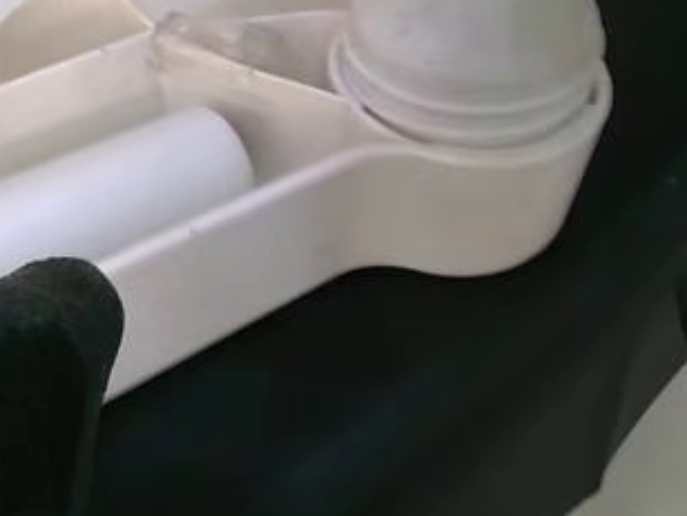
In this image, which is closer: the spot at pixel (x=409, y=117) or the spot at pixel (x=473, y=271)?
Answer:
spot at pixel (x=409, y=117)
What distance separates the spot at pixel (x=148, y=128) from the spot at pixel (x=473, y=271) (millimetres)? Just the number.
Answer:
76
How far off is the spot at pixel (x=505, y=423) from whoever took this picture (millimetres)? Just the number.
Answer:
194
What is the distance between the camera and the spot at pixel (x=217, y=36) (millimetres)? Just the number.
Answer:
195
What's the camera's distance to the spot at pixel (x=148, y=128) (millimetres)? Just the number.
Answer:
189
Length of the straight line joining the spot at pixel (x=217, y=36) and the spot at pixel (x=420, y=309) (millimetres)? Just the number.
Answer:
74
